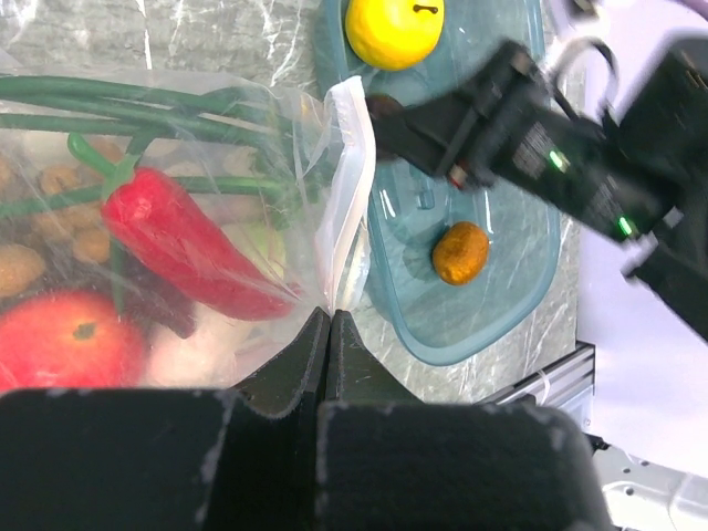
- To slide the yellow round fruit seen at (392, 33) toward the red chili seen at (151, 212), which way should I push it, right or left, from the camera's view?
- Left
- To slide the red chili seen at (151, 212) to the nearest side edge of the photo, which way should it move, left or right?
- Left
